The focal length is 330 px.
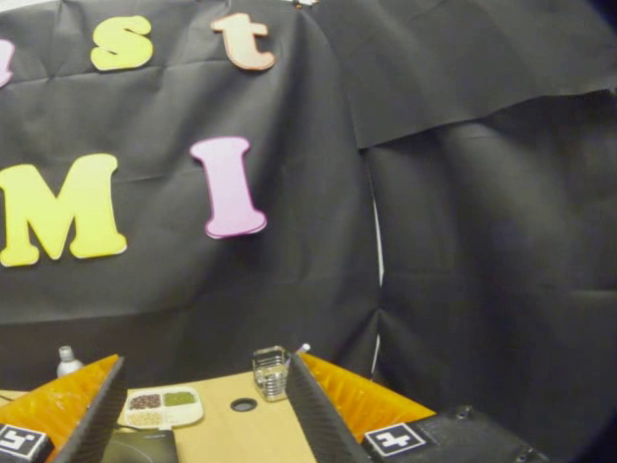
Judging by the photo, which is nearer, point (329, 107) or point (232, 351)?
point (232, 351)

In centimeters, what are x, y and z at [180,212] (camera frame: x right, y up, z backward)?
(-32.2, 5.5, -76.9)

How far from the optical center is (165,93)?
77.6cm

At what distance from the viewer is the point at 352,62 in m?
0.957

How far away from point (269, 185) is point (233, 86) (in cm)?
36.8

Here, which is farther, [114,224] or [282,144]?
[282,144]

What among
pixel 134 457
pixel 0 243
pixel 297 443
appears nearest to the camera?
pixel 134 457

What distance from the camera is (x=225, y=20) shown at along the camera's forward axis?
34.82 inches

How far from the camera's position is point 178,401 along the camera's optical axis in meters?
0.539

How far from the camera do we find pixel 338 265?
3.074 ft

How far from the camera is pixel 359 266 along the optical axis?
96.8 cm

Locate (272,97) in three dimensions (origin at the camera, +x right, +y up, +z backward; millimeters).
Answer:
(-81, 453, -889)

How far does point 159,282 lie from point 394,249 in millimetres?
664

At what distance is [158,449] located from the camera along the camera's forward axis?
33.9 centimetres

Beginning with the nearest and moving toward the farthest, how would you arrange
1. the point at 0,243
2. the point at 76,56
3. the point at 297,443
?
the point at 297,443, the point at 0,243, the point at 76,56

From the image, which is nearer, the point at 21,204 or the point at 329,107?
the point at 21,204

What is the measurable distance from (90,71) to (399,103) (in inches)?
35.51

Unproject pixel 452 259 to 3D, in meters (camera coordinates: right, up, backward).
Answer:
(0.379, -0.075, -0.768)

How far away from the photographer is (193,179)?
2.588 feet

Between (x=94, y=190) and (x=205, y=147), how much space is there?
324 mm

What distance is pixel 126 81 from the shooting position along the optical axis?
0.722 metres

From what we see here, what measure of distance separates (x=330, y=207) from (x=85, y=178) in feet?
2.240

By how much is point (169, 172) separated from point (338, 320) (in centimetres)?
67.8
